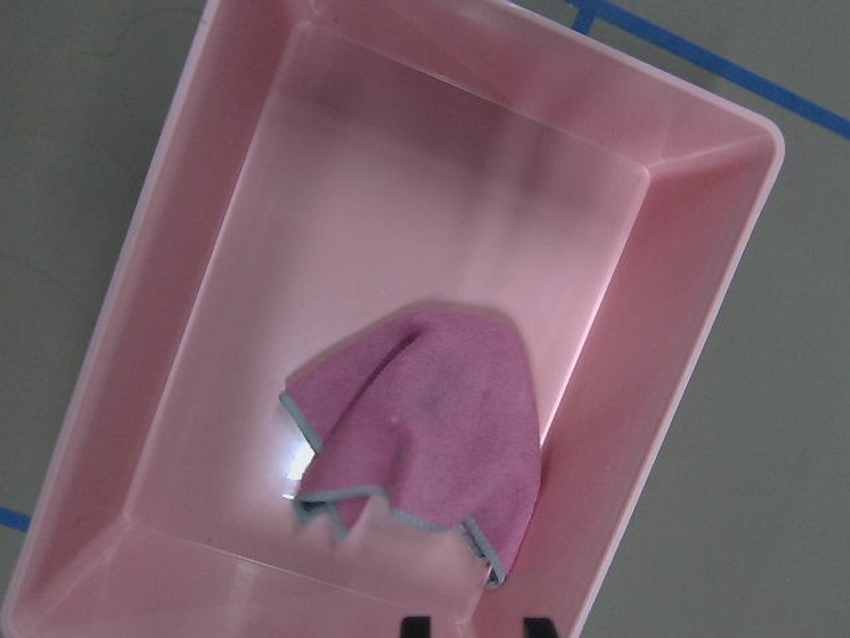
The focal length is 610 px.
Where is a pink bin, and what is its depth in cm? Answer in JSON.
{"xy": [364, 160], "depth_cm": 34.2}
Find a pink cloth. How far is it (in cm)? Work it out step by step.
Pixel: (417, 418)
Endpoints: (289, 383), (540, 466)
Apparent size = sqrt((540 - 289)^2 + (466 - 383)^2) = 264 px
True size ≈ 15.2 cm
Depth = focal length * true size / apparent size = 610 * 15.2 / 264 = 35.1 cm
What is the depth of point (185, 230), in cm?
28.7
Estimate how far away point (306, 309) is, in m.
0.350
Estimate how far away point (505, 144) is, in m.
0.349
